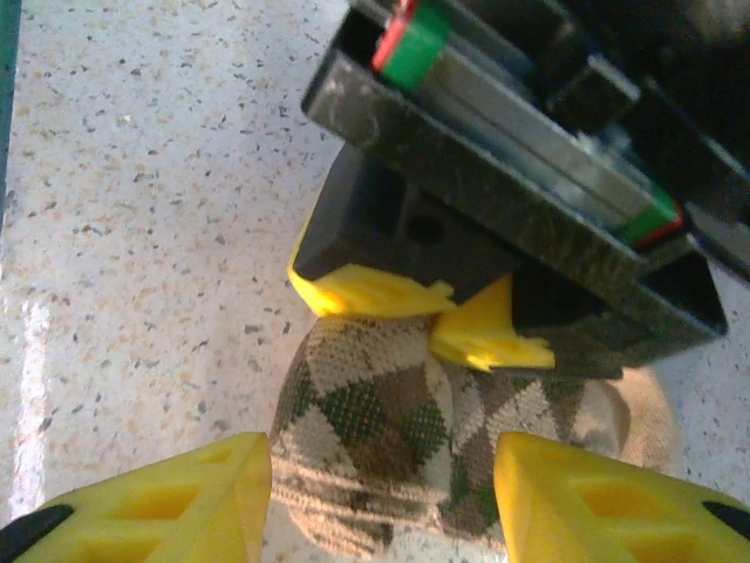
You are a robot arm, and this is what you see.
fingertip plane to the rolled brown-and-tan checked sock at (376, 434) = 0.6 centimetres.
